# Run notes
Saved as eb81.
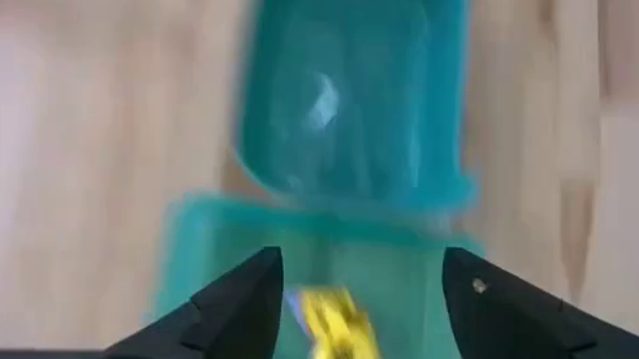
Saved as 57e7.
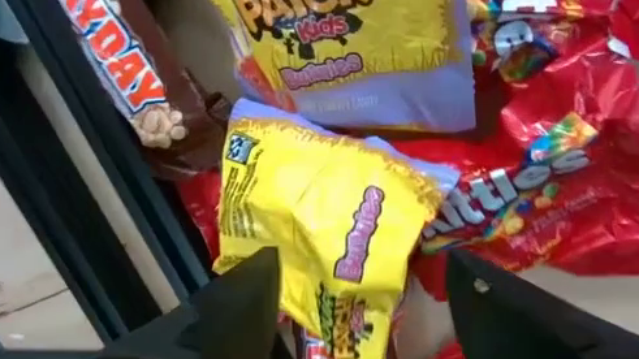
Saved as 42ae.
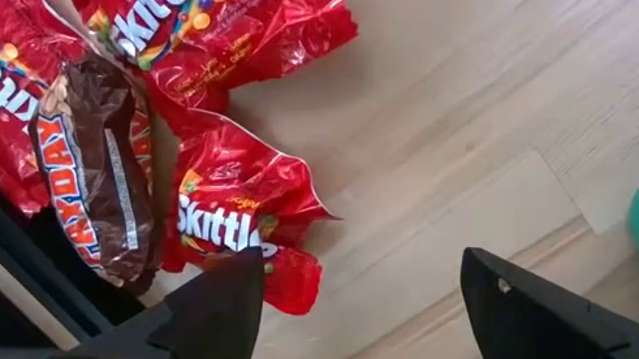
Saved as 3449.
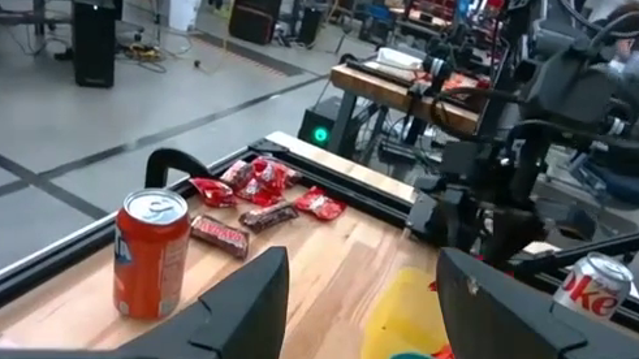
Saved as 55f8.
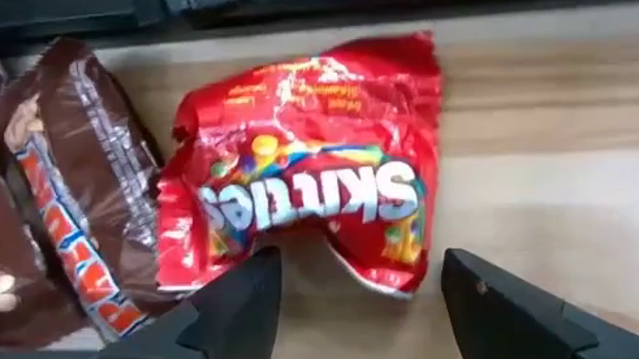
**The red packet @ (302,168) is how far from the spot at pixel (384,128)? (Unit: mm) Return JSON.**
{"result_mm": 22}

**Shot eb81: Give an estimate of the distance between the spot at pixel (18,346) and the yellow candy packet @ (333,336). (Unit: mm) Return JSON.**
{"result_mm": 204}

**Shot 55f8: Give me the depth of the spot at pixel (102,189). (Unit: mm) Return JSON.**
{"result_mm": 106}

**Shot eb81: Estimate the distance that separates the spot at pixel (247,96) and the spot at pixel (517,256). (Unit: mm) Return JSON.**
{"result_mm": 243}

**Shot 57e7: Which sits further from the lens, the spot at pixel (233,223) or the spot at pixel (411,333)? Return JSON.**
{"result": "spot at pixel (411,333)"}

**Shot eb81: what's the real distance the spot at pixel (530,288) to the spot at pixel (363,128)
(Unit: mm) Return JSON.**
{"result_mm": 255}

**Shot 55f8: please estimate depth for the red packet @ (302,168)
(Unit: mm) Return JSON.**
{"result_mm": 94}

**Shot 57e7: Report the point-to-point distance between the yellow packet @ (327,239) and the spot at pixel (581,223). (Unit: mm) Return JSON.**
{"result_mm": 68}

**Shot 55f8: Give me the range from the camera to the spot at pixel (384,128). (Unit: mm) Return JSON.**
{"result_mm": 98}

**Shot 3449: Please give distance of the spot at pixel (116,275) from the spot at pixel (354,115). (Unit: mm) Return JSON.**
{"result_mm": 1916}

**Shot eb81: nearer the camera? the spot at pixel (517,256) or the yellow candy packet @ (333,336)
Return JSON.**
{"result": "yellow candy packet @ (333,336)"}

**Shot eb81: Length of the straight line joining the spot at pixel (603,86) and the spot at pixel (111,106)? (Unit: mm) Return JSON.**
{"result_mm": 406}

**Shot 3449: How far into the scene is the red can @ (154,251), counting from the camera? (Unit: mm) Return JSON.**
{"result_mm": 375}

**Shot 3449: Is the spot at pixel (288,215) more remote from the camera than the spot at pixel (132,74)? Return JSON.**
{"result": false}

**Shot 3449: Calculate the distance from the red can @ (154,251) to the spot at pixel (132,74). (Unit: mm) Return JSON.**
{"result_mm": 3655}

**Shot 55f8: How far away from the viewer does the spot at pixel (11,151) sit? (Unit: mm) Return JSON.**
{"result_mm": 113}

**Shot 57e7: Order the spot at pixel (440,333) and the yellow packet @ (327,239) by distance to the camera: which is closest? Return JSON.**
{"result": "yellow packet @ (327,239)"}

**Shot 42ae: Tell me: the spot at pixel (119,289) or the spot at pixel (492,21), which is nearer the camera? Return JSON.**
{"result": "spot at pixel (492,21)"}

